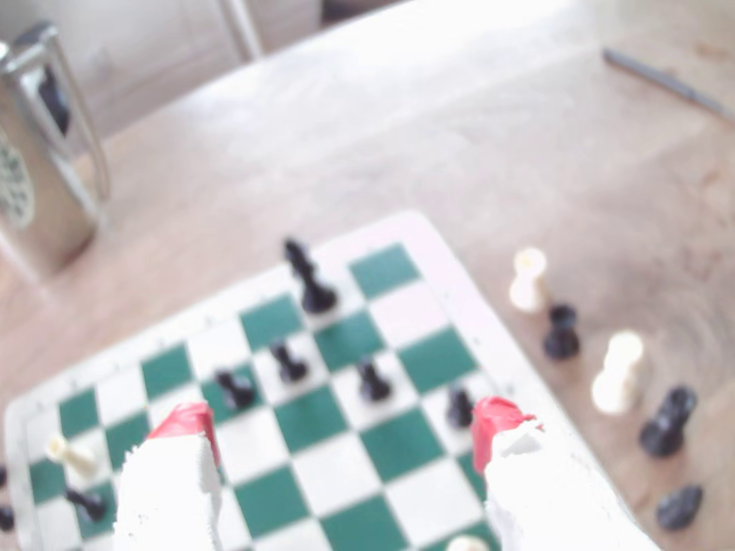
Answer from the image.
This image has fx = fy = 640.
Prompt: Camera distance of the metal jug? Answer in a sentence.
Response: From the lens, the metal jug is about 0.371 m away.

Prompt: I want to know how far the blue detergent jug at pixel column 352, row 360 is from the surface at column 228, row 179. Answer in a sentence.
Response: This image doesn't seem to have a blue detergent jug in it.

